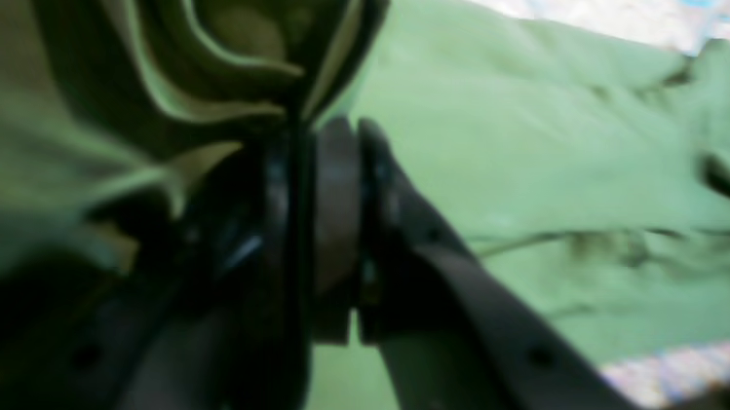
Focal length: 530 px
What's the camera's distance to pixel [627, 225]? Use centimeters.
~28.3 centimetres
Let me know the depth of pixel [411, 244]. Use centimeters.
~8.6 centimetres
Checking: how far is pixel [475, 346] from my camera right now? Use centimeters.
~6.7 centimetres
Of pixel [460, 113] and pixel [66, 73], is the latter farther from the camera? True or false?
False
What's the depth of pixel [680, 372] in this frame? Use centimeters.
~33.0 centimetres
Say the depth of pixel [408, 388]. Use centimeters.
~9.3 centimetres
